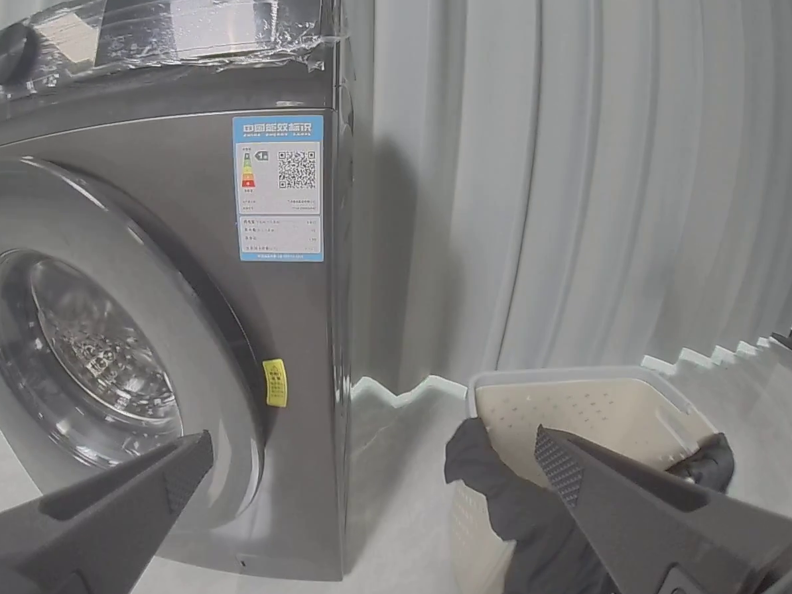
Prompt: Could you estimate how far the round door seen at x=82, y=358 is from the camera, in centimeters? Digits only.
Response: 40.7

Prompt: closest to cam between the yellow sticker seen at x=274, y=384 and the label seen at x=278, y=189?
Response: label

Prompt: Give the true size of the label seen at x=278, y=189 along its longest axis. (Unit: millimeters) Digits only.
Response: 109

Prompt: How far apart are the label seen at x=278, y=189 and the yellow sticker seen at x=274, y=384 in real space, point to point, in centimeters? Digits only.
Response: 17.9

